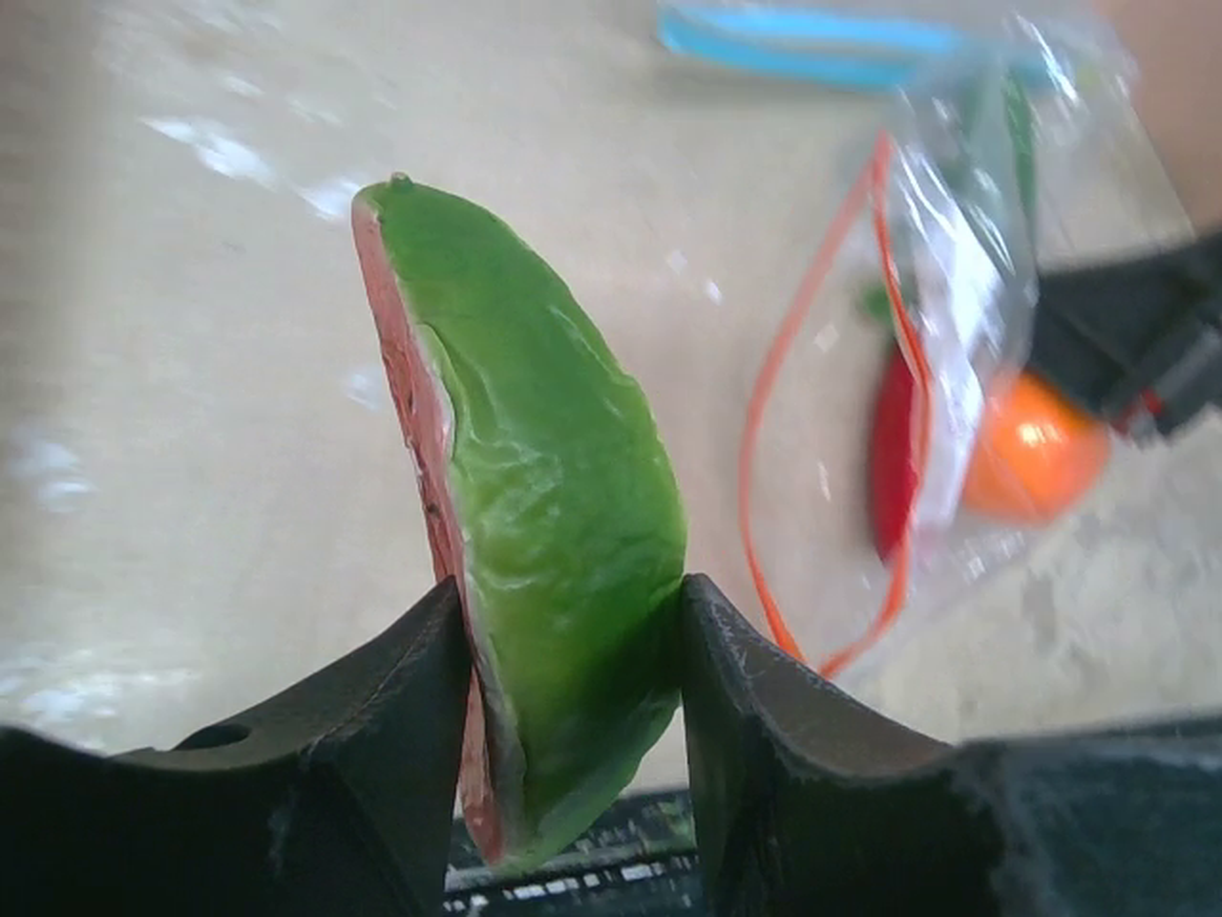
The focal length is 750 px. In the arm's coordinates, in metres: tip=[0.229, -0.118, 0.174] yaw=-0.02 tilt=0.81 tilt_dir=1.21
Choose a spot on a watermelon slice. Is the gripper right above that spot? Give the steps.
Watermelon slice: pixel (548, 491)
Going straight down, the gripper lands at: (579, 590)
Gap right in the picture ≈ -0.013 m
Gap up in the picture ≈ 0.023 m
Picture right, in the arm's axes = (cos(yaw), sin(yaw)) = (cos(-0.02), sin(-0.02)) = (1.000, -0.020)
Picture up, in the arm's axes = (-sin(yaw), cos(yaw)) = (0.020, 1.000)
Move = gap right × picture right + gap up × picture up = -0.013 × (1.000, -0.020) + 0.023 × (0.020, 1.000) = (-0.013, 0.023) m
Target = tip + move = (0.229, -0.118) + (-0.013, 0.023) = (0.216, -0.095) m
Distance to move = √((-0.013)² + 0.023²) = 0.026 m
Lined up (within 0.02 m)? 0.026 ≥ 0.02, so no
